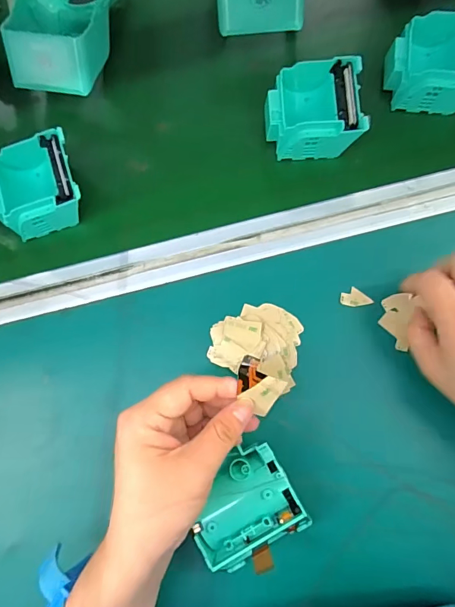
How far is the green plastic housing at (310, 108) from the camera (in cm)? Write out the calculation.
Edges: (264, 119), (370, 119)
True span ≈ 9.4 cm
Apparent span = 370 − 264 = 106 px
Focal length ≈ 400 px
Depth = focal length × true span ÷ apparent span = 400 × 9.4 ÷ 106 = 35.5 cm
